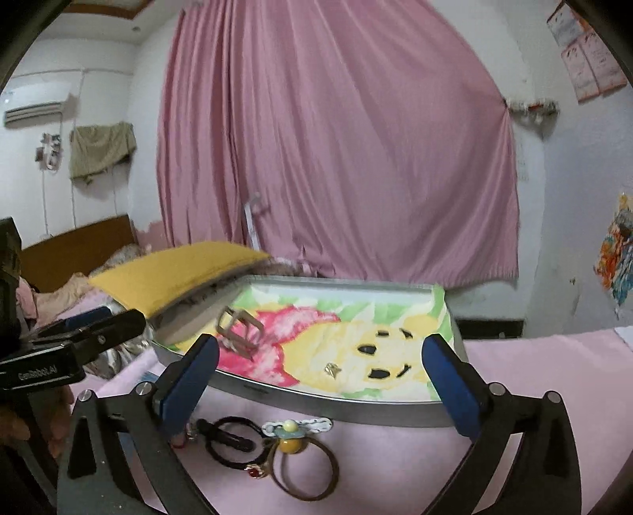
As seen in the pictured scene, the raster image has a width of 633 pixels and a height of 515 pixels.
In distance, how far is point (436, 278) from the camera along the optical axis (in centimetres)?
119.7

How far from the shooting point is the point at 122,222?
6.100ft

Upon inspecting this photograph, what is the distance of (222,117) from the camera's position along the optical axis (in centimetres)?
124.1

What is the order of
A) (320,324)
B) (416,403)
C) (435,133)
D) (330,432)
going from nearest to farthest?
(416,403)
(330,432)
(320,324)
(435,133)

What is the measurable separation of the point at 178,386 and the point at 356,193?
4.058ft

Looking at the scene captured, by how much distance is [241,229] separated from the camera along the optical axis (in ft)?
4.80

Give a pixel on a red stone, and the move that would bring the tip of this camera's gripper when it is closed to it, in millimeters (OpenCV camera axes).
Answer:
[256, 470], offset (-47, 113, -1)

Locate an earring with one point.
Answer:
[334, 370]

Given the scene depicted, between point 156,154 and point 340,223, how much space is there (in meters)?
1.58

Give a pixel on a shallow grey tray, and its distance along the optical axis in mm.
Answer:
(356, 414), 165 mm

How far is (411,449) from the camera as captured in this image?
0.459 feet

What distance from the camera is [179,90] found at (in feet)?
4.08

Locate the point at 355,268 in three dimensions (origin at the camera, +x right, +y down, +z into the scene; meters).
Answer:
(0.205, 0.009, 1.356)

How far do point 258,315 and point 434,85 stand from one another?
126.9cm

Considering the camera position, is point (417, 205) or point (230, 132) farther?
point (230, 132)

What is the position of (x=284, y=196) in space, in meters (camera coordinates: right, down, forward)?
(-0.196, -0.409, 1.357)

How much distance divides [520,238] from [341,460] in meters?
1.40

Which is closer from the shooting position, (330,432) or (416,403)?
(416,403)

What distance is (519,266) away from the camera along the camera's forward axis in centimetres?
102.5

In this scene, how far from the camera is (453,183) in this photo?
99.5 centimetres
